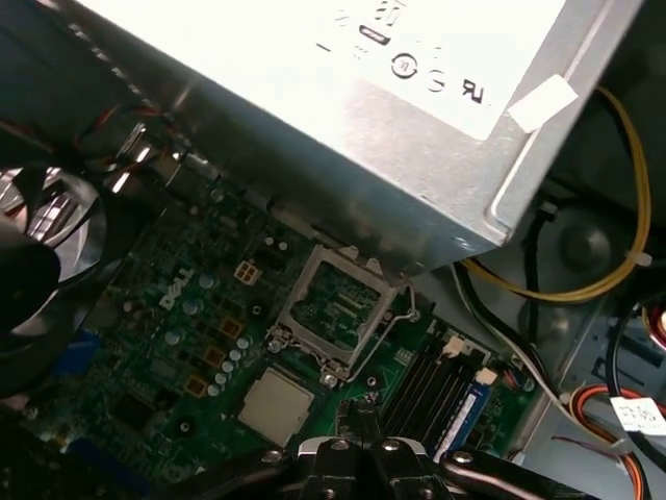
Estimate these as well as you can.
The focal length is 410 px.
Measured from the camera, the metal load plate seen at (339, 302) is 23.4 centimetres away.
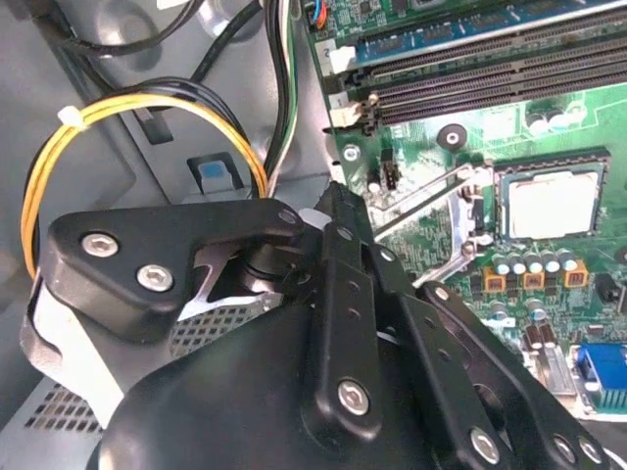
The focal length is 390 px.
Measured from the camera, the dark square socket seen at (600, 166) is 15.5 centimetres away.
